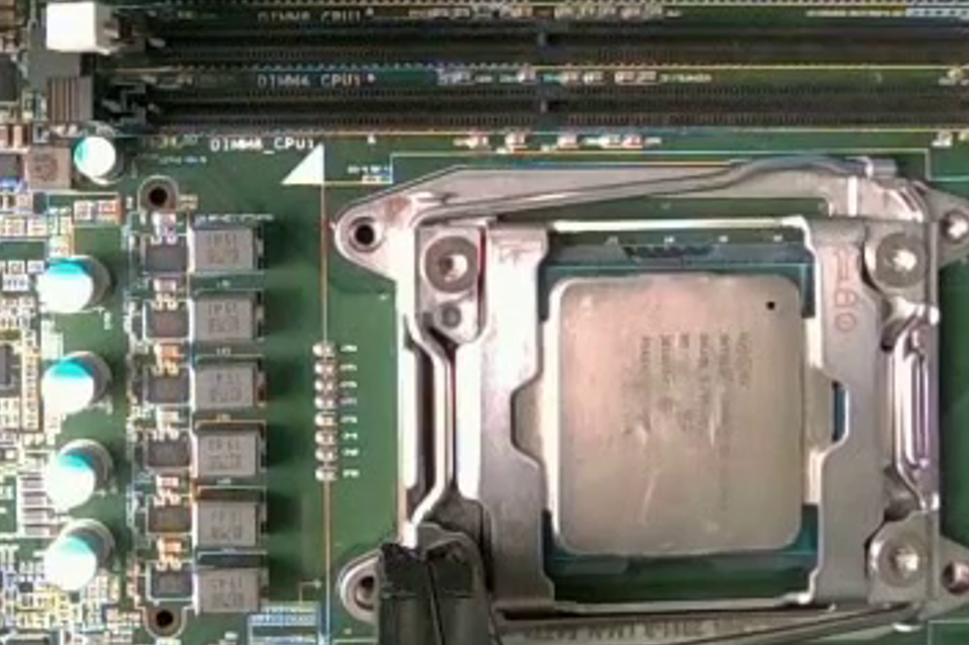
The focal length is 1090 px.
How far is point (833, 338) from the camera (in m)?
0.168
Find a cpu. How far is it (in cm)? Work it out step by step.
Location: (682, 404)
Endpoints: (671, 275), (671, 555)
Size in the image = 555 - 275 = 280 px
True size: about 4.3 cm
Distance = focal length * true size / size in the image = 1090 * 4.3 / 280 = 16.7 cm
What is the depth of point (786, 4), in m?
0.173
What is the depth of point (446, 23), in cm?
17.2
